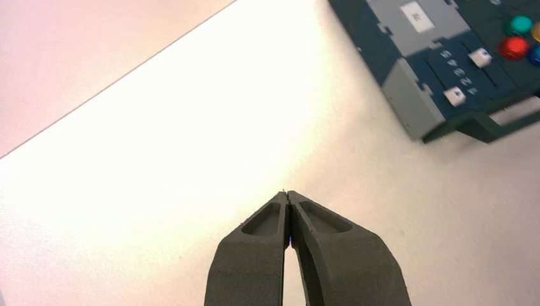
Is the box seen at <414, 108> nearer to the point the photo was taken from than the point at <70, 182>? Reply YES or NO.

YES

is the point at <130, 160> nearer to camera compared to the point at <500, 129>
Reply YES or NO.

NO

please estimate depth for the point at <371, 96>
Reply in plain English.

Its depth is about 45.2 centimetres.

